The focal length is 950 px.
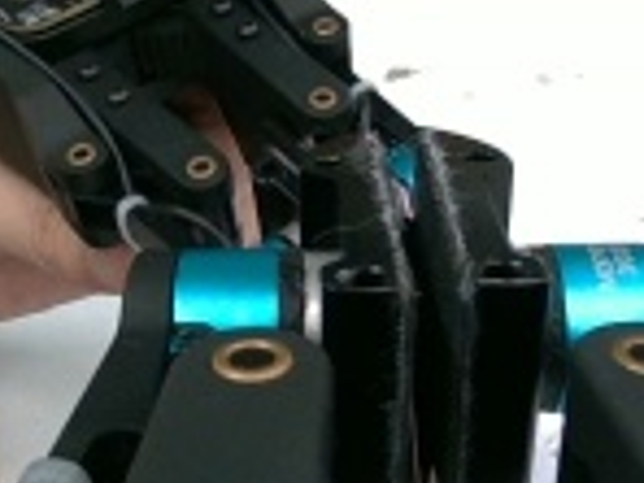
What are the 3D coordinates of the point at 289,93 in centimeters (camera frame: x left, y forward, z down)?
(0.6, 18.5, -2.9)

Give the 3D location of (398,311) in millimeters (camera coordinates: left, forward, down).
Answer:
(-7, 88, 7)

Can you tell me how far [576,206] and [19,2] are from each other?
253 millimetres

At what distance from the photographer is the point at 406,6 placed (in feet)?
1.80

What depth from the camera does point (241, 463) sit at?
63 millimetres

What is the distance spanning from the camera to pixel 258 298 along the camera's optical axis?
9.4cm

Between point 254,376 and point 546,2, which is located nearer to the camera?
point 254,376

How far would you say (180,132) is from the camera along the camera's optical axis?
0.18m

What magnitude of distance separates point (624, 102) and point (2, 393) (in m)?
0.30

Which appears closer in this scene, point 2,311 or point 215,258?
point 215,258

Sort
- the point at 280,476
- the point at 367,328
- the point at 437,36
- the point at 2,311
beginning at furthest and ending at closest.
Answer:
1. the point at 437,36
2. the point at 2,311
3. the point at 367,328
4. the point at 280,476

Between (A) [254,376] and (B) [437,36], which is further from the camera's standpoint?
(B) [437,36]

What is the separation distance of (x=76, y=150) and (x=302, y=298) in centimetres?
9.3

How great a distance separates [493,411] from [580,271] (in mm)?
16

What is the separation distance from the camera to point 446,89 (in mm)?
467

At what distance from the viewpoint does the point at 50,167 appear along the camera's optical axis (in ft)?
0.56

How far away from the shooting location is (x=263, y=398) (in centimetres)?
7.1

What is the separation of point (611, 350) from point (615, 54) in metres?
0.42

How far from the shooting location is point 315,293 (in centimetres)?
9.4

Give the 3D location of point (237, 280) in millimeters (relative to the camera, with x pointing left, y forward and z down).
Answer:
(9, 96, 4)

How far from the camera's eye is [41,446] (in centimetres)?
32.1

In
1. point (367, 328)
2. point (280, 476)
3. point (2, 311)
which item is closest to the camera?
point (280, 476)

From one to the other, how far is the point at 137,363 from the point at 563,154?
13.68 inches
